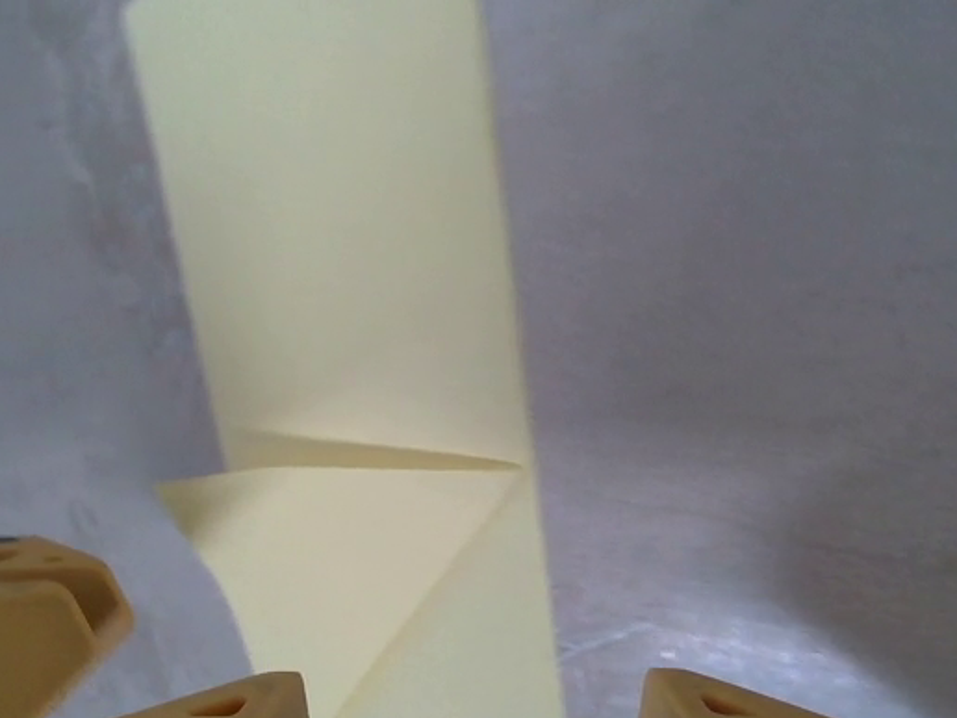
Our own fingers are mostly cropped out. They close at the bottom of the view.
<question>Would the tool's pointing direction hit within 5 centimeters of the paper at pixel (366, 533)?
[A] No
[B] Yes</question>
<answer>B</answer>
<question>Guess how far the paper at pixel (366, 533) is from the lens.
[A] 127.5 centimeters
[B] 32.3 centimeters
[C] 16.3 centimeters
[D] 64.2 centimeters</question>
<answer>C</answer>
